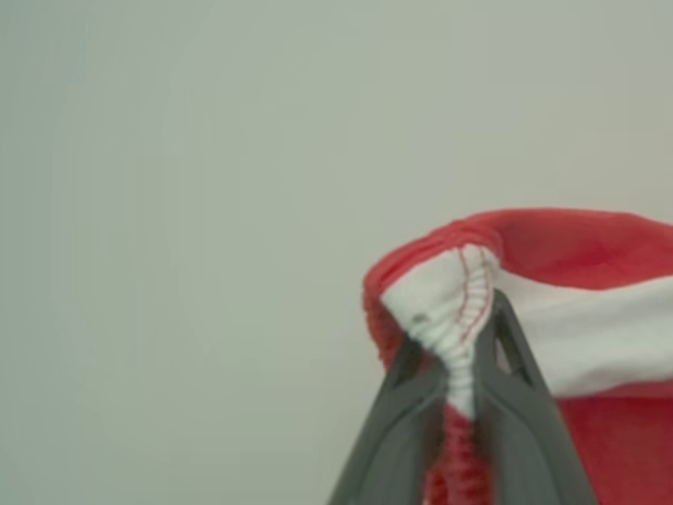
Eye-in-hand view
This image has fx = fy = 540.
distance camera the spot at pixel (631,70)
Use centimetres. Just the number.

31.6

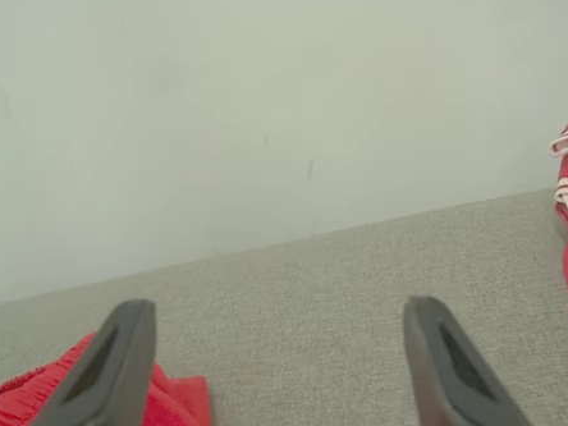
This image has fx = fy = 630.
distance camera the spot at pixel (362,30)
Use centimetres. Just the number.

50.4

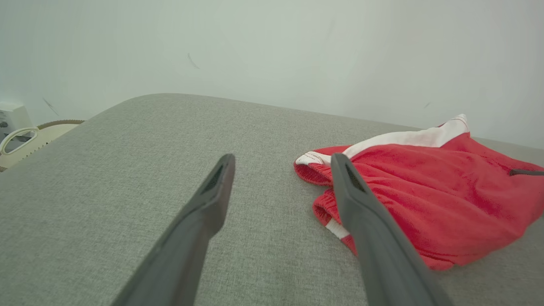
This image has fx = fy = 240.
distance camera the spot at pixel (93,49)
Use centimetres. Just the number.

55.1

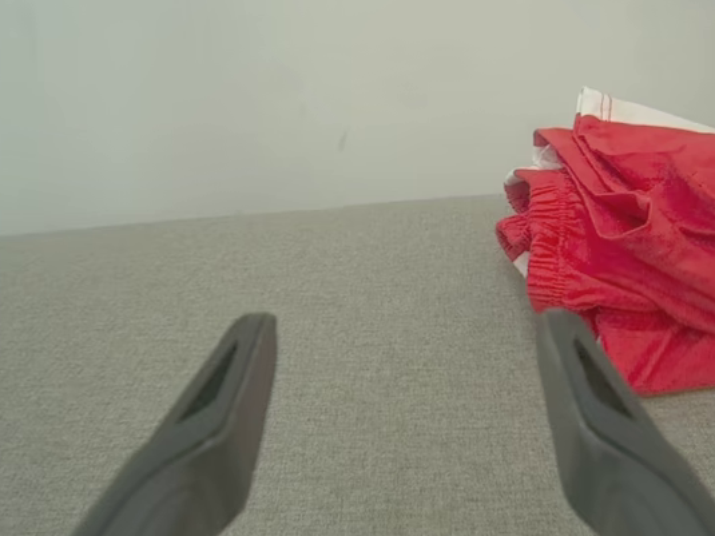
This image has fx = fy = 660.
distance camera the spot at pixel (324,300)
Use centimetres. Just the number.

34.1

